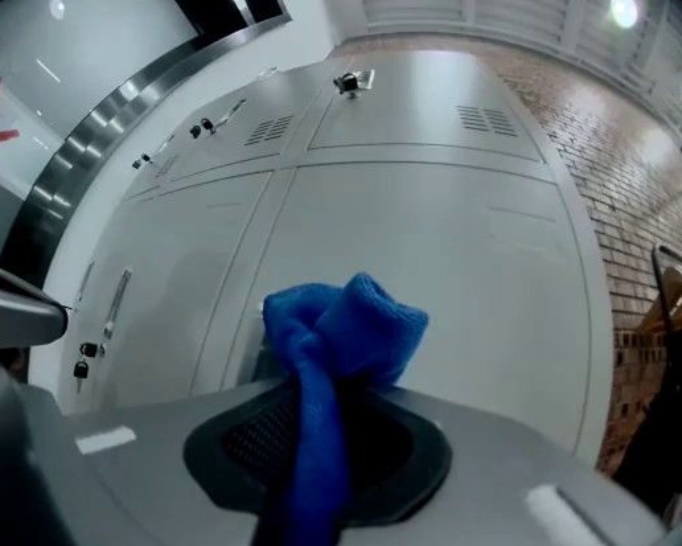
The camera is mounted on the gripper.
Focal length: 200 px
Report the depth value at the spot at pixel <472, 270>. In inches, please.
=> 4.8 inches
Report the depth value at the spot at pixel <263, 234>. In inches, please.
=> 6.7 inches
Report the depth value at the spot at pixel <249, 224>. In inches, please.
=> 7.1 inches
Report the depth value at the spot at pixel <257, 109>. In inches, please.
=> 12.2 inches
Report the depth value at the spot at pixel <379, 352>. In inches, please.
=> 3.5 inches
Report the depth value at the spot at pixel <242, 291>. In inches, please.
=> 5.9 inches
